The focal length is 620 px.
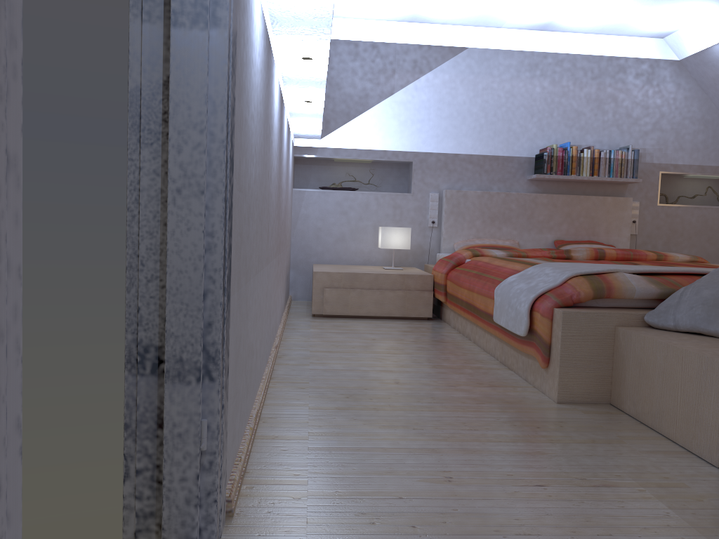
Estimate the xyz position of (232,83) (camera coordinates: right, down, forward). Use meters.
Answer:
(-0.25, -0.37, 1.23)

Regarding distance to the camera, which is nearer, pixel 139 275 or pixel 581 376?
pixel 139 275

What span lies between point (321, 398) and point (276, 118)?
128cm

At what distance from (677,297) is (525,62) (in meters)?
3.50

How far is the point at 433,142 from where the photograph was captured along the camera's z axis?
532cm

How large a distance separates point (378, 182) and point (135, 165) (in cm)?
448

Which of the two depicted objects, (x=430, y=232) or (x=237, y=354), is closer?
(x=237, y=354)

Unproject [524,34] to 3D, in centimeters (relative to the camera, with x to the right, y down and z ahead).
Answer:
(141, -201, 531)

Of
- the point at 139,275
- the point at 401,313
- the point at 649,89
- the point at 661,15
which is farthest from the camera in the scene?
the point at 649,89

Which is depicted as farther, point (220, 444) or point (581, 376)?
point (581, 376)

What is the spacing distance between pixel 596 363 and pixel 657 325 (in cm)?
26

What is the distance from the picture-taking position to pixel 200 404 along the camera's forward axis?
1.21 meters

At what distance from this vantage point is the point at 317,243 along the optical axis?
530 centimetres

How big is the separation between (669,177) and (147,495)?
579 cm

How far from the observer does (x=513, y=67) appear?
210 inches

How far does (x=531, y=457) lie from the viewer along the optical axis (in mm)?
1799

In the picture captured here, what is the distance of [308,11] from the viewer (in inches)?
83.6

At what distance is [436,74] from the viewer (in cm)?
528

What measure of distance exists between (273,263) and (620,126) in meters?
3.88

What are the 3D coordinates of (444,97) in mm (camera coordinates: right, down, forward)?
(720, -1466, 5297)

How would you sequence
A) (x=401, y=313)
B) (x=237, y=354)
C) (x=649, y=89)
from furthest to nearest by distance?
(x=649, y=89), (x=401, y=313), (x=237, y=354)

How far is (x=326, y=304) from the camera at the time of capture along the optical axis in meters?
4.39

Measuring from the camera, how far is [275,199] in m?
2.90
